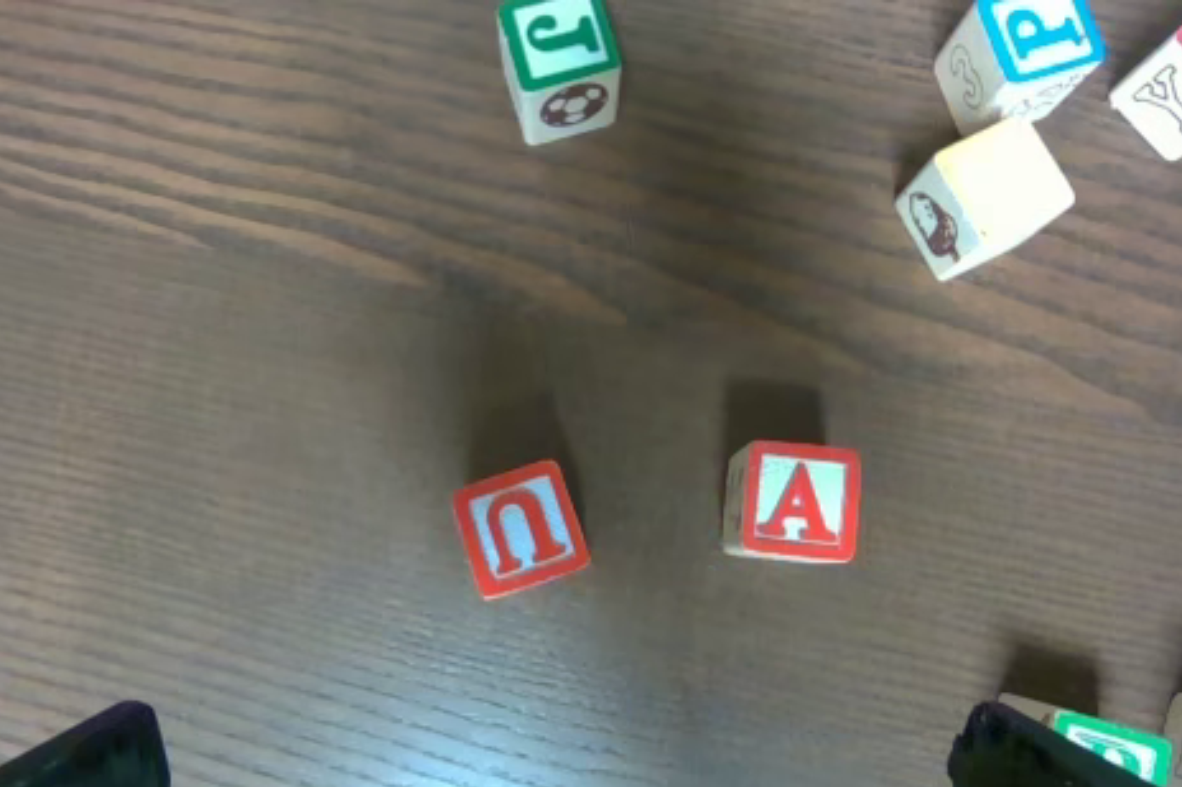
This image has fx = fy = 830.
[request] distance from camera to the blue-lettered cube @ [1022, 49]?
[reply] 23.2 cm
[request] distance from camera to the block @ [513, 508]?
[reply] 21.9 cm
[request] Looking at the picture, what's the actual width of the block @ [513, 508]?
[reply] 3.1 cm
